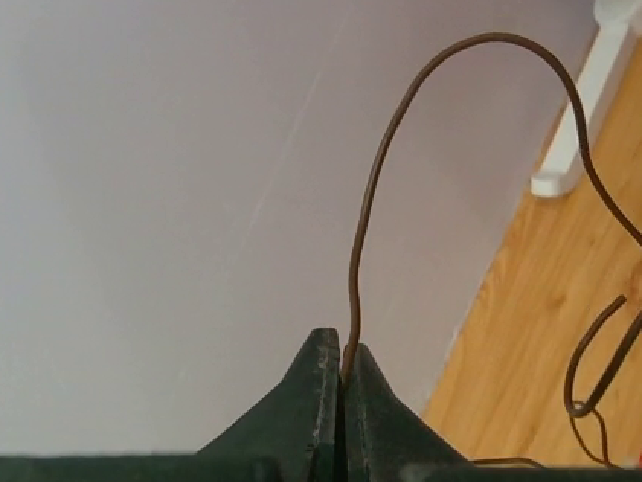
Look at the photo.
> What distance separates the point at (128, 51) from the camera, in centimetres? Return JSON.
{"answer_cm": 43.0}
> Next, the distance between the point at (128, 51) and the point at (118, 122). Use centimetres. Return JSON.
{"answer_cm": 4.6}
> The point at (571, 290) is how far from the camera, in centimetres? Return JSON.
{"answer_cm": 52.2}
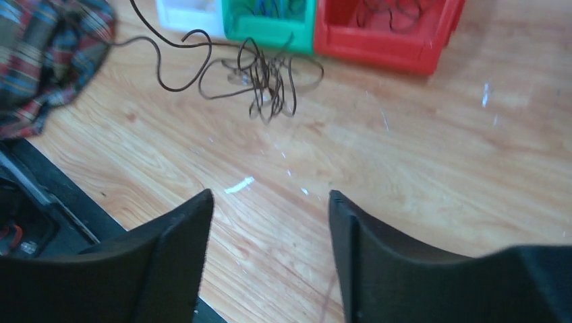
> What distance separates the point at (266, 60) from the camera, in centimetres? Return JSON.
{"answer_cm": 35.9}
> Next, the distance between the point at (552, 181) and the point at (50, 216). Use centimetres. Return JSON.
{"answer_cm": 53.8}
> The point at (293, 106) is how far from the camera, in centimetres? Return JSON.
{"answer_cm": 32.1}
